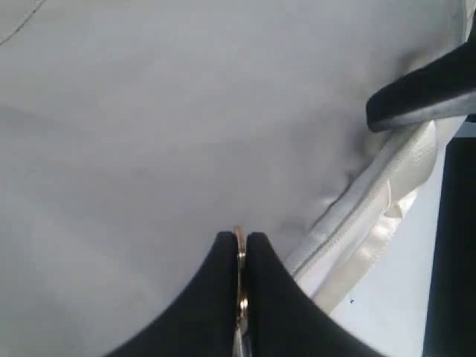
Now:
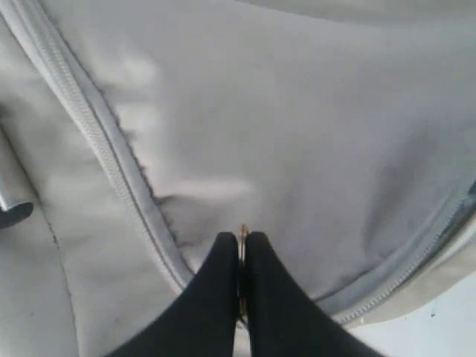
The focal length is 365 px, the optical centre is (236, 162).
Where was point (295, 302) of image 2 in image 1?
on the gripper
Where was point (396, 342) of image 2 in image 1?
hidden
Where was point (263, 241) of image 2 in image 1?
on the gripper
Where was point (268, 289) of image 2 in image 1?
on the gripper
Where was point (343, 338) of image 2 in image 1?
on the gripper
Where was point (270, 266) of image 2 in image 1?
on the gripper
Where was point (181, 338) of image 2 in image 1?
on the gripper
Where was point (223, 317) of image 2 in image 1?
on the gripper
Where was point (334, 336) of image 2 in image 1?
on the gripper
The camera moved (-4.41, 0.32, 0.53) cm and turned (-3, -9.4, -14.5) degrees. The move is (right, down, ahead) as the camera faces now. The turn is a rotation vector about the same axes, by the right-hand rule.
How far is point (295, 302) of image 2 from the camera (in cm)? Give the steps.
Match in image 1: it moves with the camera, so can't triangulate
Estimated depth ~ 7.8 cm
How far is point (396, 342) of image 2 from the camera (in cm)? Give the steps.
Match in image 1: hidden, so can't triangulate
Estimated depth ~ 31.7 cm
